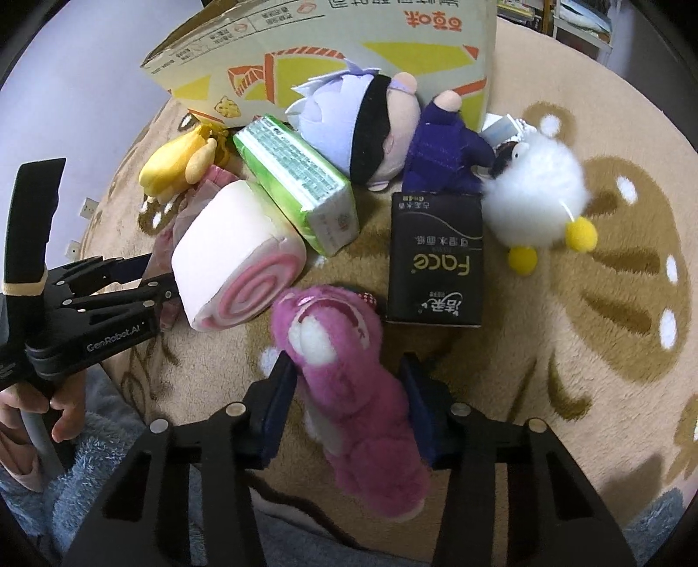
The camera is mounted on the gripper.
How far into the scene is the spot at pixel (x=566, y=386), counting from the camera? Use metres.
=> approx. 0.102 metres
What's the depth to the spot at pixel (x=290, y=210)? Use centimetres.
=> approx. 11.4 centimetres
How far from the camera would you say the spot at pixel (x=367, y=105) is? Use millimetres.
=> approx. 106 millimetres
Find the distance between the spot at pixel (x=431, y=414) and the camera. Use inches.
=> approx. 3.0 inches
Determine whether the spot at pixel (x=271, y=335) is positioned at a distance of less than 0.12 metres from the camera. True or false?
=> false
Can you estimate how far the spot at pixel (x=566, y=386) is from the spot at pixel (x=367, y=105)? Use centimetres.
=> approx. 17.7 centimetres
